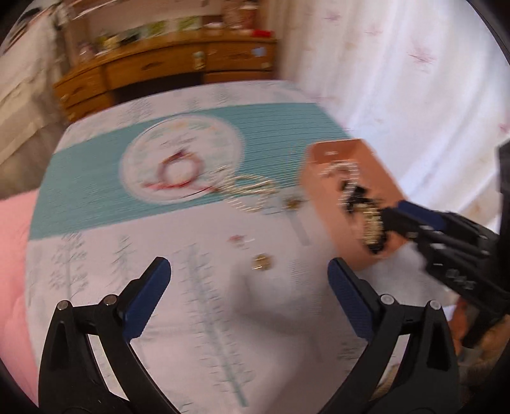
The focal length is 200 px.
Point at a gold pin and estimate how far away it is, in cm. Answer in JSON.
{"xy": [261, 262], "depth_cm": 18.8}
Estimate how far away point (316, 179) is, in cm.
20.7
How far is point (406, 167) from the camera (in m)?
0.308
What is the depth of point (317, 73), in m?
0.476
